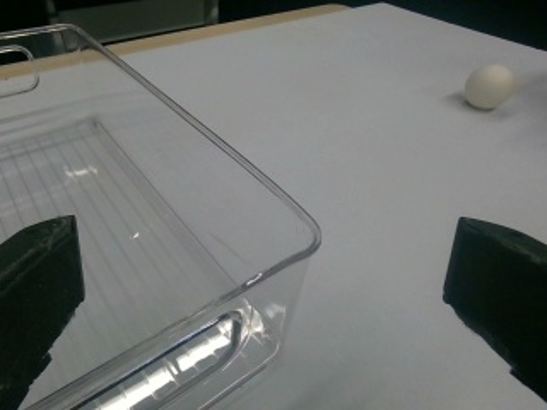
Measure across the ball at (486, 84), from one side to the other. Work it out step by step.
Physical span ≈ 4.0 cm
Opposite edges: (473, 71), (503, 101)
Span in pixels = √((503 - 473)² + (101 - 71)²) = 42 px
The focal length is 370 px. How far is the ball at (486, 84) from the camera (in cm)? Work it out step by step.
Distance = focal length × physical span / span in pixels = 370 × 4.0 / 42 = 35.2 cm
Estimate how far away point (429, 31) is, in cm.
55.0
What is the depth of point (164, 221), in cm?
24.0
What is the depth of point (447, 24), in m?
0.576
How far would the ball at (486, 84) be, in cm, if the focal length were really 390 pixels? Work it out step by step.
Distance = focal length × physical span / span in pixels = 390 × 4.0 / 42 = 37.1 cm
